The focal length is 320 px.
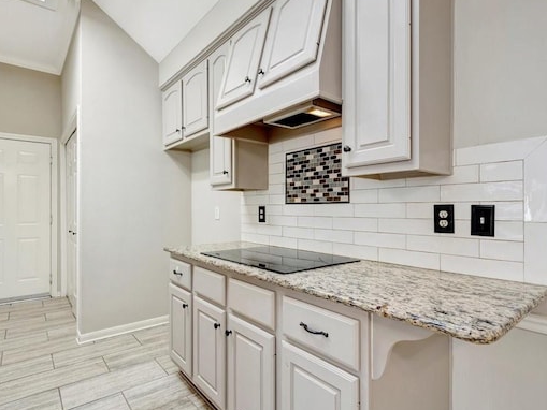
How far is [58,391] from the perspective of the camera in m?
2.07

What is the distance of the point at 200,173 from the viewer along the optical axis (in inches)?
130

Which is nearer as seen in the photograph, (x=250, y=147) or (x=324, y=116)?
(x=324, y=116)

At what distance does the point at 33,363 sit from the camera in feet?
8.01

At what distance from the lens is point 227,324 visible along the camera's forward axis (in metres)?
1.64

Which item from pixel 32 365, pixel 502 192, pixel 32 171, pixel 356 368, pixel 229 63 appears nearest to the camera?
pixel 356 368

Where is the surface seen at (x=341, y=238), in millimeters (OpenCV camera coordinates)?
(384, 192, 1804)

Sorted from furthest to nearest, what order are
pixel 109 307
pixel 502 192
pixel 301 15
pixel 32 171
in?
pixel 32 171 > pixel 109 307 > pixel 301 15 > pixel 502 192

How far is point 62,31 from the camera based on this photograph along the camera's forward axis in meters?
3.38

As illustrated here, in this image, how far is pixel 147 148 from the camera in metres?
3.18

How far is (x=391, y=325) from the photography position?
0.97 metres

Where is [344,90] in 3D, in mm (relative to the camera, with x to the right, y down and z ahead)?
(318, -512, 1429)

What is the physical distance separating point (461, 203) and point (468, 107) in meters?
0.39

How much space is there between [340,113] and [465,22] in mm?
612

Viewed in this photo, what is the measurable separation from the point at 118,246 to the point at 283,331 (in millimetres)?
2271

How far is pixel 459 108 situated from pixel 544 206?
0.49 meters

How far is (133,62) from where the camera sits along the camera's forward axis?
310cm

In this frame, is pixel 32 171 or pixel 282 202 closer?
pixel 282 202

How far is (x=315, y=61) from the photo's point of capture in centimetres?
141

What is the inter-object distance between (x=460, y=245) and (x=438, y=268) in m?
0.14

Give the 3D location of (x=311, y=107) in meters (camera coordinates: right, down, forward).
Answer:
(0.18, -0.46, 1.50)

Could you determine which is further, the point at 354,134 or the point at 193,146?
the point at 193,146

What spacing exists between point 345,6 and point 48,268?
4.66 metres
